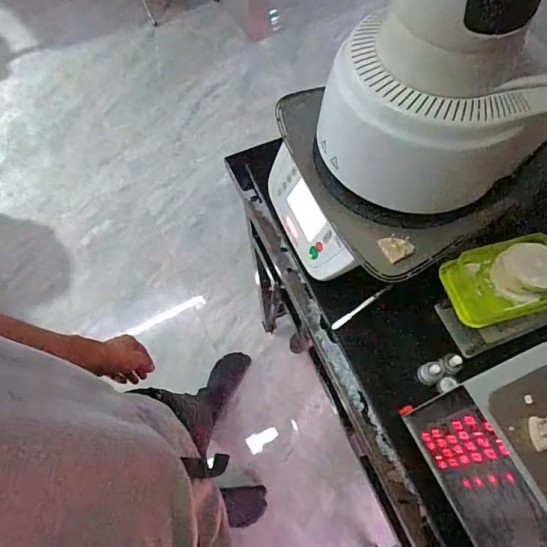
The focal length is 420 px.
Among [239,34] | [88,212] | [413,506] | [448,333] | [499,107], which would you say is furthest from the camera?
[239,34]

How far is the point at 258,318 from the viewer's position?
1497 millimetres

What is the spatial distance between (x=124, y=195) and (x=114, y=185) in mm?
63

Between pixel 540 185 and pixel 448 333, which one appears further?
pixel 448 333

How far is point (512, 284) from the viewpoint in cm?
60.1

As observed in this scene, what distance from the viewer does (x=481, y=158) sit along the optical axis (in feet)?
1.689

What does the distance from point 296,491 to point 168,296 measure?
2.529 ft

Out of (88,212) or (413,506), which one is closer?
(413,506)

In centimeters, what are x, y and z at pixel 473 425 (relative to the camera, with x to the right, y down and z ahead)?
(22.7, 17.2, 47.8)

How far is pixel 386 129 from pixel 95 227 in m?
1.430

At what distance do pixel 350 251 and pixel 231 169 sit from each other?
0.367 metres

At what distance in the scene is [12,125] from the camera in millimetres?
1893

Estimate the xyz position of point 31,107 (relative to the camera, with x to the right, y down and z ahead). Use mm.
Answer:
(-1122, -768, 1972)

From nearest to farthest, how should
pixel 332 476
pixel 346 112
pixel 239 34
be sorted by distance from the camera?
pixel 346 112 < pixel 332 476 < pixel 239 34

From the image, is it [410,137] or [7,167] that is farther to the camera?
[7,167]

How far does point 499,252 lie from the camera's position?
1.986 feet

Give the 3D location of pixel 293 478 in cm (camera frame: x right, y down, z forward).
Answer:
(5.8, 61.3, 126.4)

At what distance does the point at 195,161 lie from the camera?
183.6 cm

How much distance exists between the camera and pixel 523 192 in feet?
2.013

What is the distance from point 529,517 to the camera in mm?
440

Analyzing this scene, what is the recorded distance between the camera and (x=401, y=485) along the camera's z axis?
600mm

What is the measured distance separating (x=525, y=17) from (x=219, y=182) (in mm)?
1473

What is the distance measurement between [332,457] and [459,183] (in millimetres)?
1032
